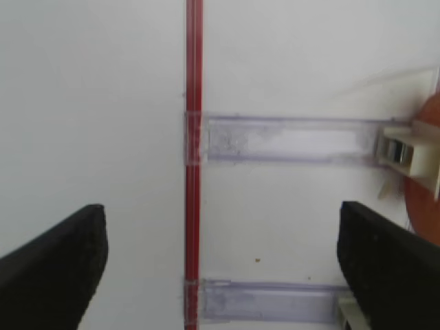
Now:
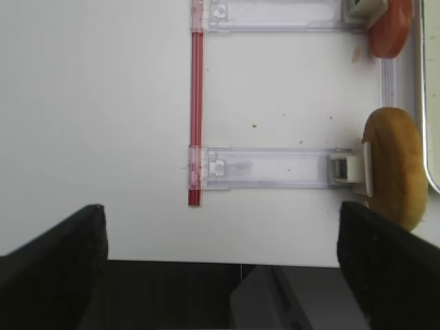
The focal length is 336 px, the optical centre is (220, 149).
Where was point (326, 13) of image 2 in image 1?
[355, 143]
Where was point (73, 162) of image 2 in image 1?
hidden
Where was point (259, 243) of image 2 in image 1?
out of view
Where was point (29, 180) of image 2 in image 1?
hidden
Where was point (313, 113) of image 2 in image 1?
[324, 253]
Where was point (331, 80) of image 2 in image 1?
hidden
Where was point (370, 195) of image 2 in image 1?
out of view
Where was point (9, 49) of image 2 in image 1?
out of view
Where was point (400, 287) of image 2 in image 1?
on the gripper
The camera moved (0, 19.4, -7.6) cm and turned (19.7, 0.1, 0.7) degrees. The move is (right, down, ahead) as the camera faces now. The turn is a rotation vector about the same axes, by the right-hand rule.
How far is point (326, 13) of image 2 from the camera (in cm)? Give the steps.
Match in image 1: (355, 143)
Lens distortion: small
With the camera's turn undone = (355, 143) rotated by (-19.7, -0.1, -0.7) degrees = (362, 261)
Parallax in y = 261 - 13 = 248 px
Pixels from centre = 261 - 149 = 112 px
Depth = (focal length × move down - pixels from centre × move ahead) / parallax = (336 × 19.4 - 112 × (-7.6)) / 248 = (6518.4 - (-851.2)) / 248 = 7369.6 / 248 = 29.7 cm
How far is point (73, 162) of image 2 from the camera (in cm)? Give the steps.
Match in image 1: hidden, so can't triangulate
Estimated depth ≈ 29.8 cm
